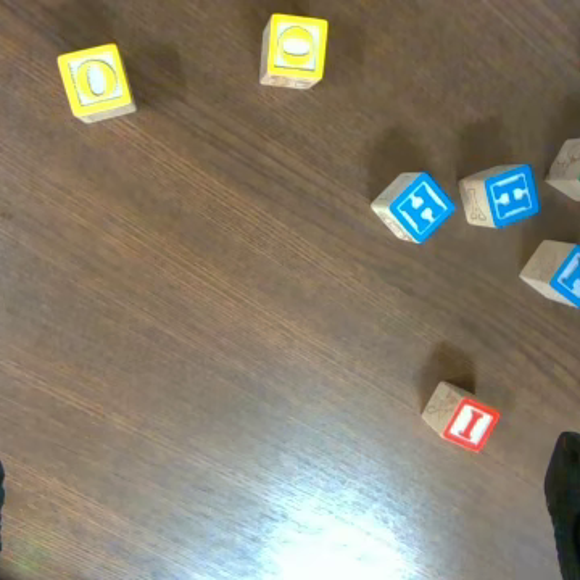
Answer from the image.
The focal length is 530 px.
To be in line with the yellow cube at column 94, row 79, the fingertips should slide 3 inches to the left.
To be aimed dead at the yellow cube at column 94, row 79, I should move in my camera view up.
